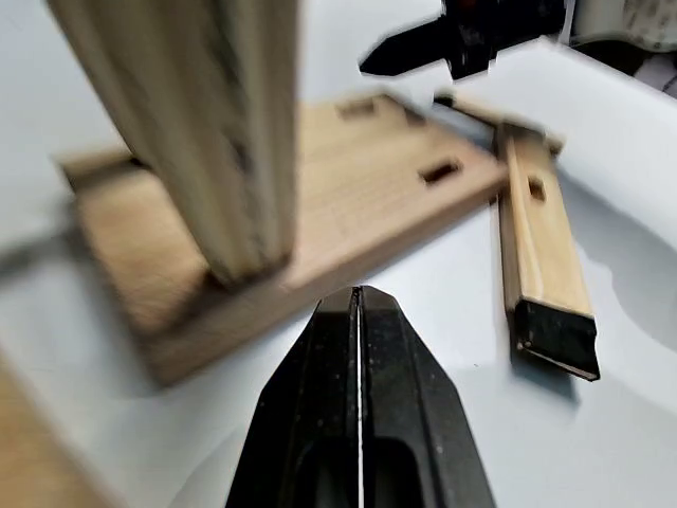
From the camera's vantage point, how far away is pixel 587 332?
148 millimetres

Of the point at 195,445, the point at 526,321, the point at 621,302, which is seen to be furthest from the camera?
the point at 621,302

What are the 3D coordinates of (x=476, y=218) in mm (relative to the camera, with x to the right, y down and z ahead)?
(86, -38, 216)

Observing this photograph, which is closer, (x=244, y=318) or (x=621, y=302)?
(x=244, y=318)

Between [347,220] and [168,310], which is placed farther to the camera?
[347,220]

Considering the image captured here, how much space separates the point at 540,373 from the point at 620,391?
40 millimetres

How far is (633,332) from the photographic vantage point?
176 millimetres

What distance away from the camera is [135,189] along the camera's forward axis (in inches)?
6.52

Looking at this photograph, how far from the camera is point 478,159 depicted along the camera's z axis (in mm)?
224

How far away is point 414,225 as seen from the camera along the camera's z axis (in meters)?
0.177

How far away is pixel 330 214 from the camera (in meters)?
0.170

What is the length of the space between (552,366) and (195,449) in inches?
6.24

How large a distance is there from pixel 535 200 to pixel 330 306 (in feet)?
0.614

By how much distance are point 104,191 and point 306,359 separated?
16.3 cm

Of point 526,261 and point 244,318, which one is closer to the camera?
point 244,318

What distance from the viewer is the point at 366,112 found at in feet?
0.796

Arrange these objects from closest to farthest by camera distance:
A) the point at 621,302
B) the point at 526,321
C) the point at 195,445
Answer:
the point at 195,445 < the point at 526,321 < the point at 621,302

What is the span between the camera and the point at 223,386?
12.7cm

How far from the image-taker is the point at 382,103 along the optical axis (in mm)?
254

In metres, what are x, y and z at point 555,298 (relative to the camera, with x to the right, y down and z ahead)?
(0.102, 0.012, 0.158)

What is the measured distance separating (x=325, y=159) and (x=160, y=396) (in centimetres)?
15.2

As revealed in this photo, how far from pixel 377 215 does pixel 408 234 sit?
21mm

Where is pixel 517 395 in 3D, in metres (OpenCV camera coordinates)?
(0.074, 0.053, 0.142)
